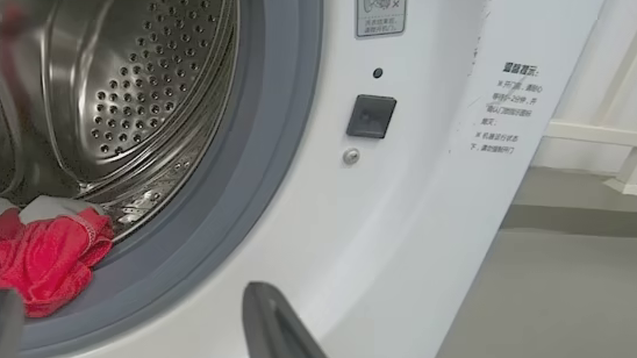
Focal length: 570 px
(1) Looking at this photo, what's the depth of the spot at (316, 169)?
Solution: 12.0 in
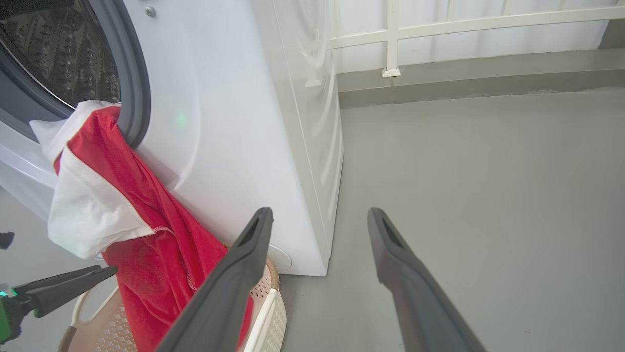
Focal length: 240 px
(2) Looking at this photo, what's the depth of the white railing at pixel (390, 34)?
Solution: 34.3 in
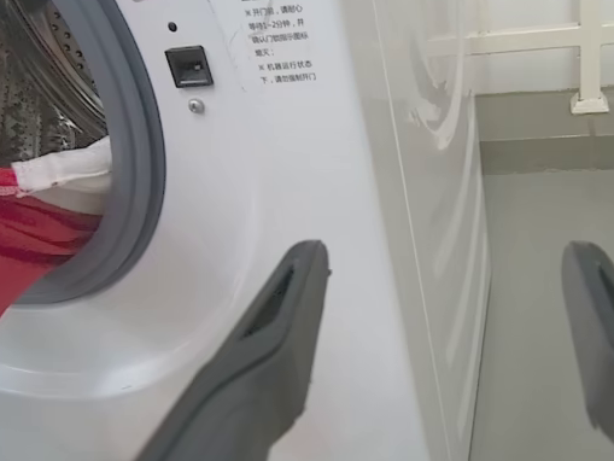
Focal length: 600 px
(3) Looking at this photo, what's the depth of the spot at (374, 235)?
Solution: 13.0 in
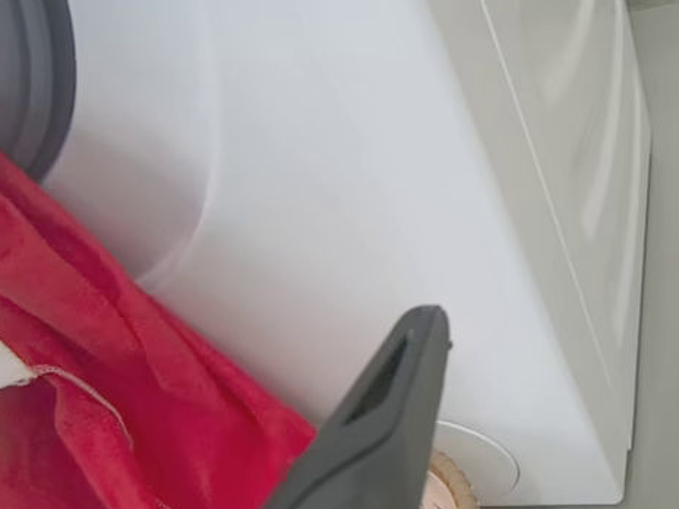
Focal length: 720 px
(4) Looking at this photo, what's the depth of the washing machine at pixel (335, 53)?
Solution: 10.3 in
